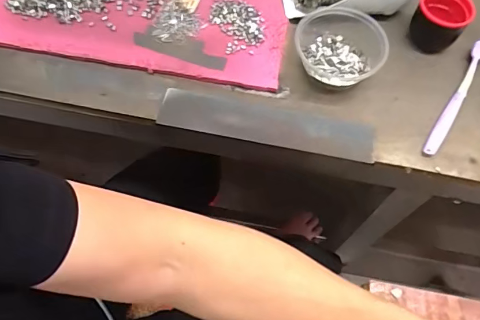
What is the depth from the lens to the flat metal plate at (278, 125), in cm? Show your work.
Opposite edges: (161, 105), (373, 144)
Real size parallel to the image plane ≈ 24.9 cm
Apparent size = √((373 − 161)² + (144 − 105)²) = 216 px
Focal length ≈ 400 px
Depth = focal length × real size / apparent size = 400 × 24.9 / 216 = 46.1 cm
